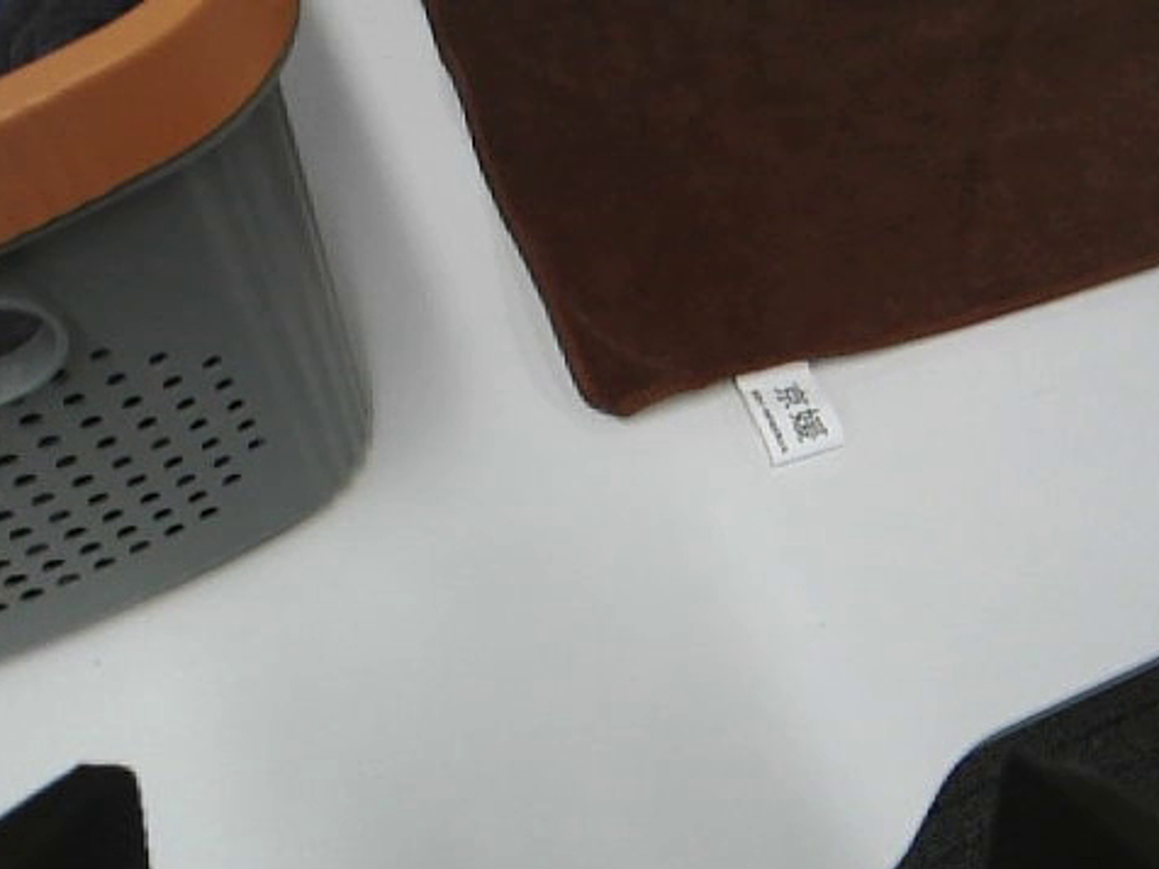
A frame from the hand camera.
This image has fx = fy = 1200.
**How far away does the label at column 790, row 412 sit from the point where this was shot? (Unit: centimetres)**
39.6 centimetres

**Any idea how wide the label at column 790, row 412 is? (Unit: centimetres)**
2.5 centimetres

